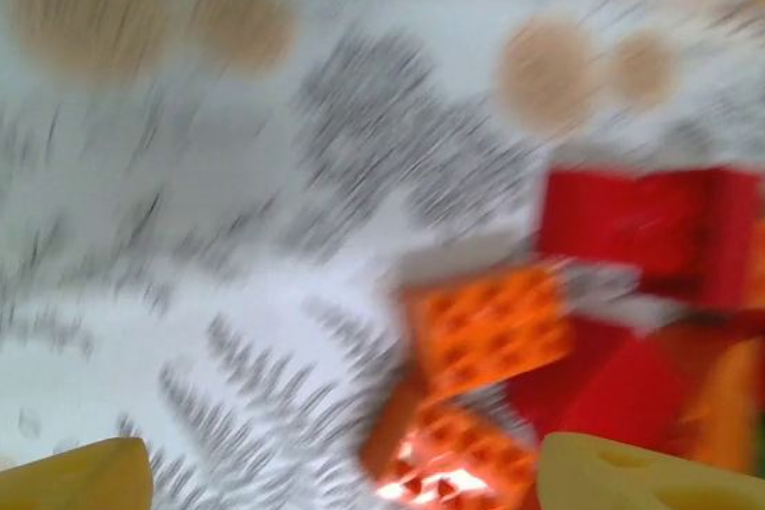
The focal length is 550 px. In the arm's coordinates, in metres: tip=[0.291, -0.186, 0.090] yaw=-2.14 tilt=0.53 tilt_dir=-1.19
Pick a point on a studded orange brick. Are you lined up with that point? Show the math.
Studded orange brick: pixel (492, 329)
Going straight down, the gripper lands at: (265, 367)
Error right in the image: about 0.067 m
Error up in the image: about 0.011 m
Image right, in the arm's axes = (cos(yaw), sin(yaw)) = (cos(-2.14), sin(-2.14)) = (-0.539, -0.842)
Image up, in the arm's axes = (-sin(yaw), cos(yaw)) = (0.842, -0.539)
Move = error right * image right + error up * image up = 0.067 * (-0.539, -0.842) + 0.011 * (0.842, -0.539) = (-0.027, -0.062) m
New position = tip + move = (0.291, -0.186) + (-0.027, -0.062) = (0.264, -0.248) m
Distance to move = sqrt((-0.027)^2 + (-0.062)^2) = 0.068 m
Lined up (within 0.02 m)? 0.068 >= 0.02, so no
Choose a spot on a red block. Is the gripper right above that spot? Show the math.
Red block: pixel (616, 389)
Going straight down, the gripper lands at: (265, 367)
Error right in the image: about 0.103 m
Error up in the image: about -0.009 m
Image right, in the arm's axes = (cos(yaw), sin(yaw)) = (cos(-2.14), sin(-2.14)) = (-0.539, -0.842)
Image up, in the arm's axes = (-sin(yaw), cos(yaw)) = (0.842, -0.539)
Move = error right * image right + error up * image up = 0.103 * (-0.539, -0.842) + (-0.009) * (0.842, -0.539) = (-0.063, -0.082) m
New position = tip + move = (0.291, -0.186) + (-0.063, -0.082) = (0.228, -0.268) m
Distance to move = sqrt((-0.063)^2 + (-0.082)^2) = 0.103 m
Lined up (within 0.02 m)? 0.103 >= 0.02, so no
